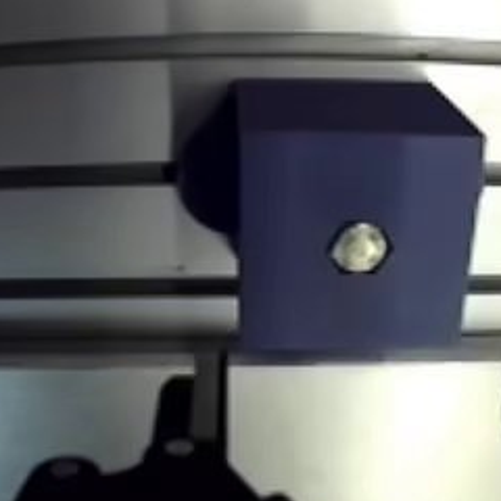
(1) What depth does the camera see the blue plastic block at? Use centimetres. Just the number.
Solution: 23.4
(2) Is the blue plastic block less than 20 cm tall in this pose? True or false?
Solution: True
